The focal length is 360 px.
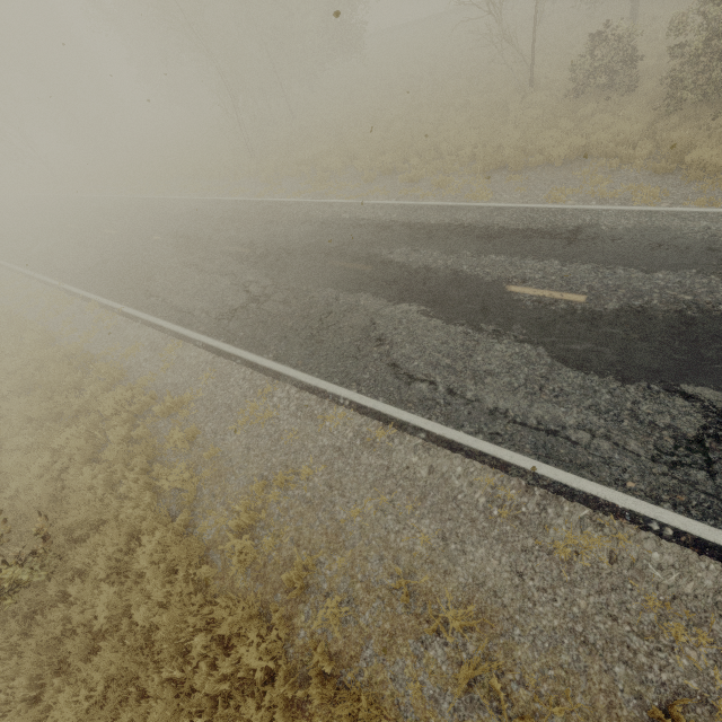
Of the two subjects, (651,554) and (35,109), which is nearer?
(651,554)

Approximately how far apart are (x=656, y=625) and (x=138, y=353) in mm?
12037

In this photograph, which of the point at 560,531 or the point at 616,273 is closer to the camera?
the point at 560,531

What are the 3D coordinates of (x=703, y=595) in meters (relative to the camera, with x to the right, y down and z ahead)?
(3.82, 2.61, 4.02)

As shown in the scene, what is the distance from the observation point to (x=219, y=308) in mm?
10430

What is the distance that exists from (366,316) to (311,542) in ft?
15.8

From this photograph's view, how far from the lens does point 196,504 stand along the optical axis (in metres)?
6.57

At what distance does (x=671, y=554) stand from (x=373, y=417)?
14.4 feet

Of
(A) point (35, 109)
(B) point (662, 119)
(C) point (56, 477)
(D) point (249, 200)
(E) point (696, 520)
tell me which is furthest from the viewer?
(A) point (35, 109)

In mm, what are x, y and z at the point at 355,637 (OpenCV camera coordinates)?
(-65, 3554, 4633)

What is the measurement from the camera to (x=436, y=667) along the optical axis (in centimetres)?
424

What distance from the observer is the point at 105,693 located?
201 inches

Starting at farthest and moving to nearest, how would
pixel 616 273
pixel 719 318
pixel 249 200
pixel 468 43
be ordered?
pixel 468 43
pixel 249 200
pixel 616 273
pixel 719 318

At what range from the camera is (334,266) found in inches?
399

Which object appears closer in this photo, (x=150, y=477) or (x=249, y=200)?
(x=150, y=477)

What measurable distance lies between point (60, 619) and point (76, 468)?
304 cm

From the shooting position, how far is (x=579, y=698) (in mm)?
3777

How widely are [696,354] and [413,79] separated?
2405 centimetres

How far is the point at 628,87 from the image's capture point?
1274 cm

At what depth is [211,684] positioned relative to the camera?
4609mm

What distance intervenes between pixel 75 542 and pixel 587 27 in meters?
29.9

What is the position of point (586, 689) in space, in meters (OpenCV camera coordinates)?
(2.37, 3.47, 3.80)

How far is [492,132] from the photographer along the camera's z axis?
1410cm
